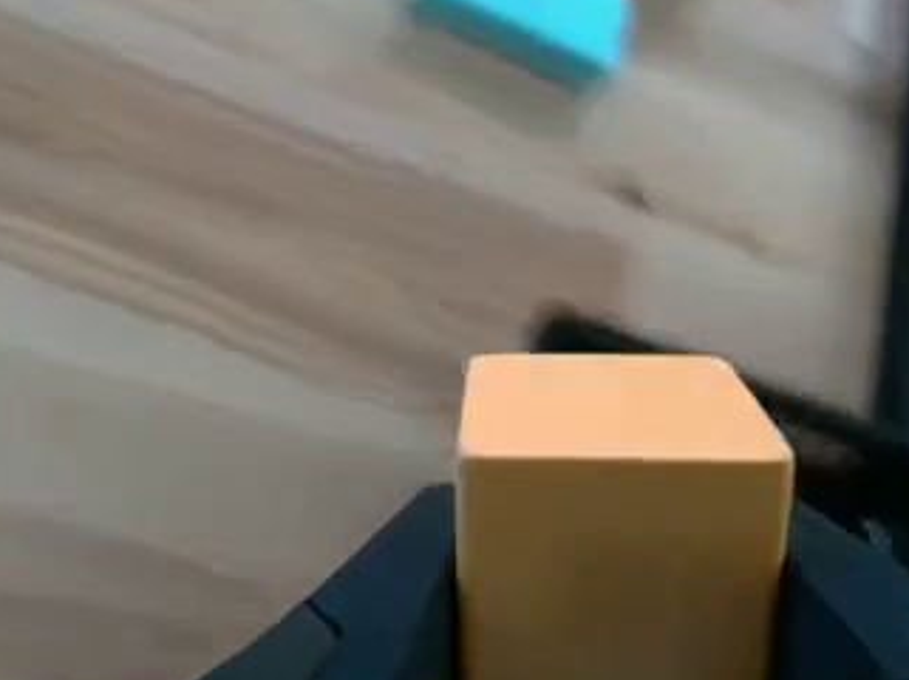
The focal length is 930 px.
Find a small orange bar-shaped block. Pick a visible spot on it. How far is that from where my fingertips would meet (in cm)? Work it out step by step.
Where the fingertips would meet: pixel (593, 523), depth ~ 10.9 cm
Small orange bar-shaped block: pixel (627, 460), depth ~ 7.8 cm
Forward = object depth - fingertip depth = 7.8 - 10.9 = -3.1 cm
Right of the fingertips ~ 0.0 cm
Down from the fingertips ~ -1.1 cm
Distance = sqrt(forward**2 + right**2 + down**2) = sqrt((-3.1)**2 + 0.0**2 + (-1.1)**2) = 3.3 cm
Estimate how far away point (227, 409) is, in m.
0.23
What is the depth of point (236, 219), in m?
0.24
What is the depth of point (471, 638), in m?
0.08
